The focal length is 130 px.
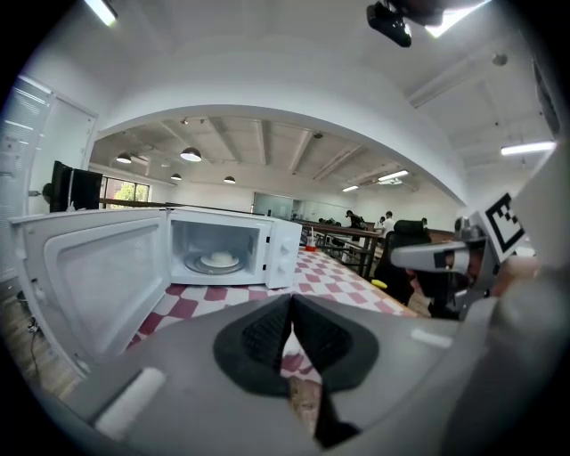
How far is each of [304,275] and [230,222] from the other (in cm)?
43.8

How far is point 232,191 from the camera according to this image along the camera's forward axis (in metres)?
5.248

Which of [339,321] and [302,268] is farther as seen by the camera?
[302,268]

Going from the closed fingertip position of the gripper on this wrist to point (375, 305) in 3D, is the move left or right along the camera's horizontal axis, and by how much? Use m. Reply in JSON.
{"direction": "right", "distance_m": 0.334}

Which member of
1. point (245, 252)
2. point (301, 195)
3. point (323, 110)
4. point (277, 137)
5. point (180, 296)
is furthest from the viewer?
point (301, 195)

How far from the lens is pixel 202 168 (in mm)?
4864

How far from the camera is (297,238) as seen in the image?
48.2 centimetres

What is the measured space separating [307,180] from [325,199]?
47.04 inches

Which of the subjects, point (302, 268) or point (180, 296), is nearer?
point (180, 296)

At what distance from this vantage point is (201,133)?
3288 mm

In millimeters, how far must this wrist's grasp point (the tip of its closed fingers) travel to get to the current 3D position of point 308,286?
483

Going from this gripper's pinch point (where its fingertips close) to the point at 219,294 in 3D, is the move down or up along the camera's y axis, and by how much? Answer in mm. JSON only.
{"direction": "down", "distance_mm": 164}

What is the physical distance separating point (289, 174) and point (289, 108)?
456.0 cm

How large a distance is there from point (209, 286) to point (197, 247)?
0.281 meters

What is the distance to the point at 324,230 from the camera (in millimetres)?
1297

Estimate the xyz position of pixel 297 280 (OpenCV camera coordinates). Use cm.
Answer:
(4.4, 23.9, 58.9)

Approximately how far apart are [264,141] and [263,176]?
1591 millimetres

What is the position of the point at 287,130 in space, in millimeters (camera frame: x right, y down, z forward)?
(-2, -2940, 3538)

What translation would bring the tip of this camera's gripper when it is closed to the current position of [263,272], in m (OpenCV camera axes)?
(-0.097, 0.110, 0.368)

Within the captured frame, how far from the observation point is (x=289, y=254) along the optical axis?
476mm

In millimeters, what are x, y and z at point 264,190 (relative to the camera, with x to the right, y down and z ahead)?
(-981, -1596, 5522)

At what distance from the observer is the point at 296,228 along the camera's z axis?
476 millimetres

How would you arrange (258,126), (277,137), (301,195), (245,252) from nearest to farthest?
(245,252) < (258,126) < (277,137) < (301,195)

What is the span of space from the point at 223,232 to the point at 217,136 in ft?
14.987

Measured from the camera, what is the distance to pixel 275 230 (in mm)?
454

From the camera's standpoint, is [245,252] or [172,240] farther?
[245,252]

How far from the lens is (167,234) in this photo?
32.6cm
